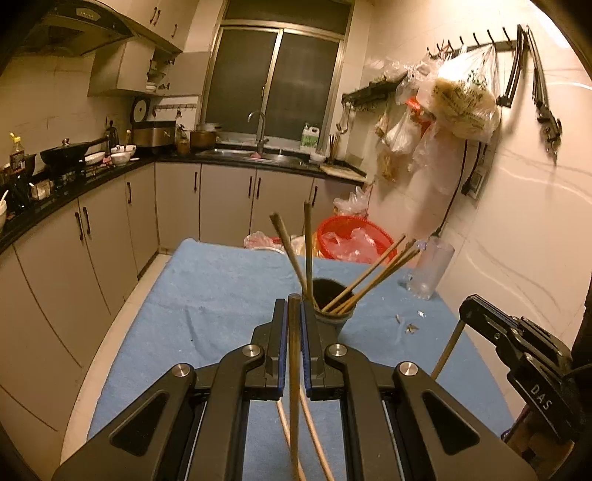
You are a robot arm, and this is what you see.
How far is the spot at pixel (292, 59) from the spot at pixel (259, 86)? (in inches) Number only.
15.6
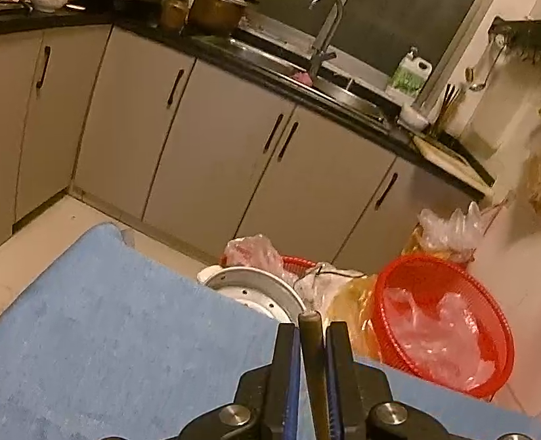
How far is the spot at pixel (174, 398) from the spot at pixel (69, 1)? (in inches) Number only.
50.6
